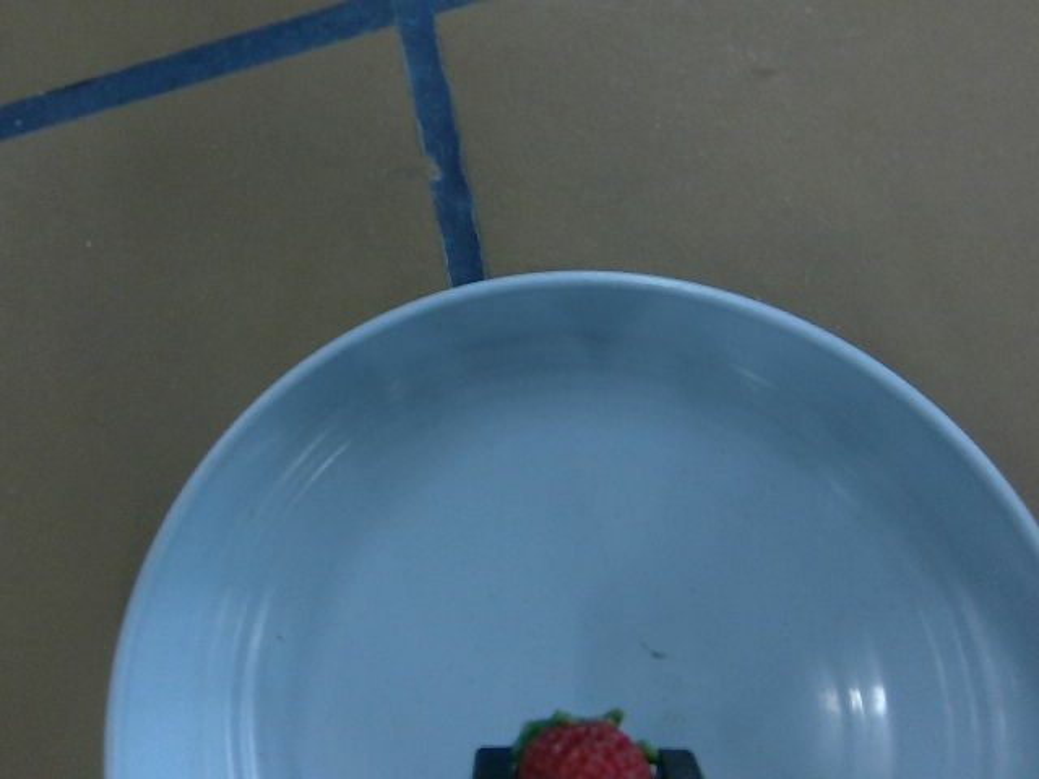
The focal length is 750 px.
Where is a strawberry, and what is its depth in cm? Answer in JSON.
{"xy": [560, 747], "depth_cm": 14.3}
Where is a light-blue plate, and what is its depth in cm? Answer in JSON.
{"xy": [586, 494], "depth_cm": 17.0}
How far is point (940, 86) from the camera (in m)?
0.169
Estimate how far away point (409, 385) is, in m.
0.167
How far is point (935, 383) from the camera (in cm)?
16.4
